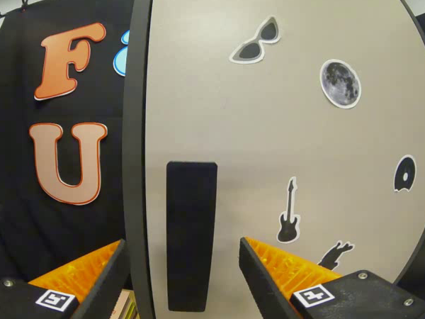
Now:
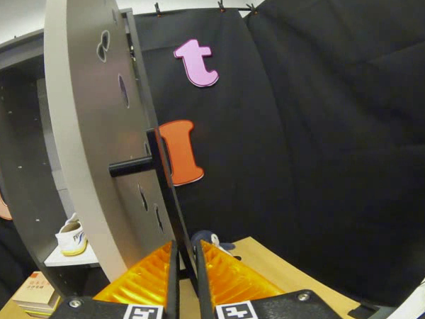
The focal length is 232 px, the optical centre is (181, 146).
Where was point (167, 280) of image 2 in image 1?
on the gripper
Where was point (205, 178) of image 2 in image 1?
hidden
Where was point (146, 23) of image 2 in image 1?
hidden
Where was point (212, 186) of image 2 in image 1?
hidden
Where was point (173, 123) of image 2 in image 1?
hidden
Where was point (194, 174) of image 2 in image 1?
hidden
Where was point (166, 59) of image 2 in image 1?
hidden
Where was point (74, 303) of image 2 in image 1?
on the gripper
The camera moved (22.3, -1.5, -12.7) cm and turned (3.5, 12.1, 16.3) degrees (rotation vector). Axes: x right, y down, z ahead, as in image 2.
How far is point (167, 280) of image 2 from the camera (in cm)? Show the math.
In image 1: it moves with the camera, so can't triangulate
Depth ≈ 8.8 cm
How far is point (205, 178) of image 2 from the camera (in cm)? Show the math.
In image 1: hidden, so can't triangulate
Depth ≈ 92.8 cm
